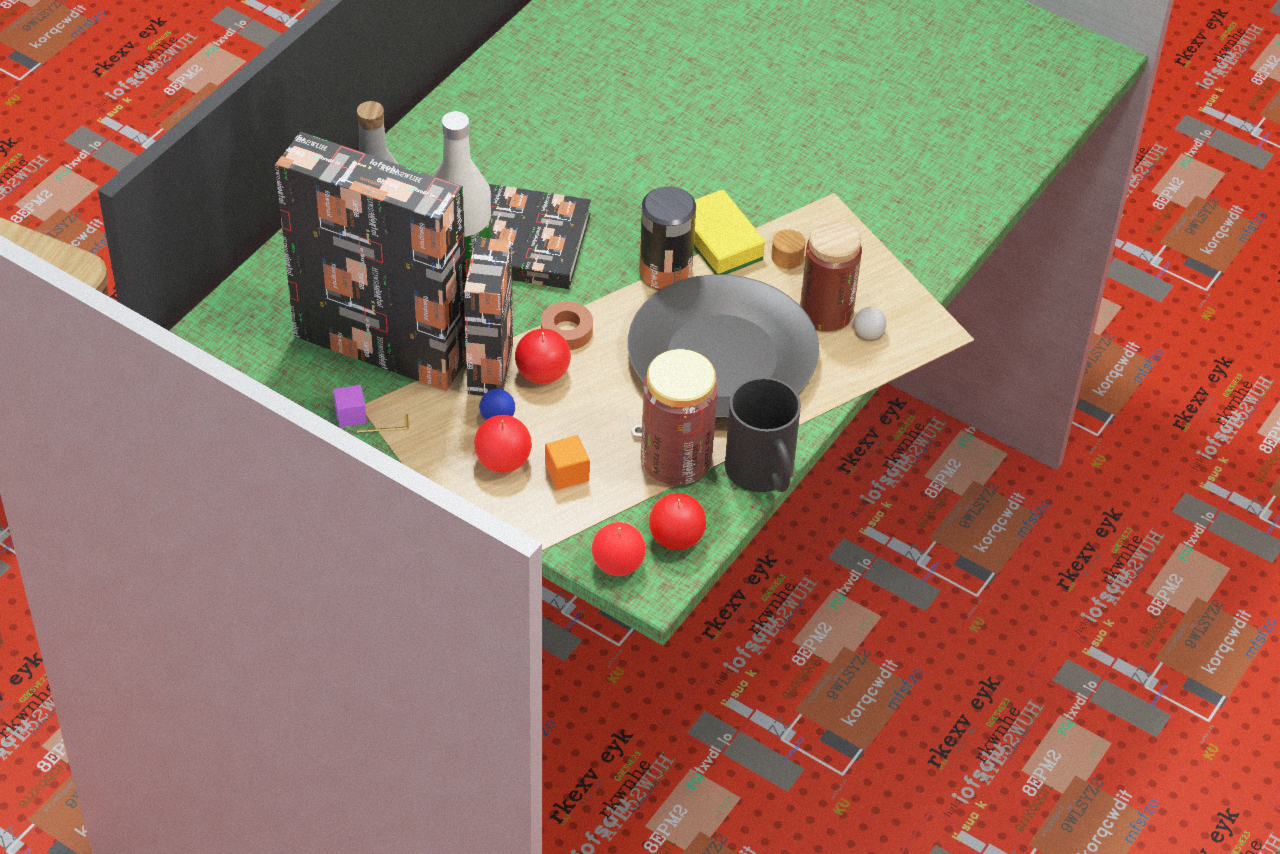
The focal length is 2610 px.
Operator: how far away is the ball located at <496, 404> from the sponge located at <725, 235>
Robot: 0.40m.
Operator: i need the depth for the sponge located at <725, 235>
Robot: 3.24m.
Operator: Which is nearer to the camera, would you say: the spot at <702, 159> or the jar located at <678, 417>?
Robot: The jar located at <678, 417>.
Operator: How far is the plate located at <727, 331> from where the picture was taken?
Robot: 3.18m.
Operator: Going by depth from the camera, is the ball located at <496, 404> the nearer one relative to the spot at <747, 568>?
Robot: Yep.
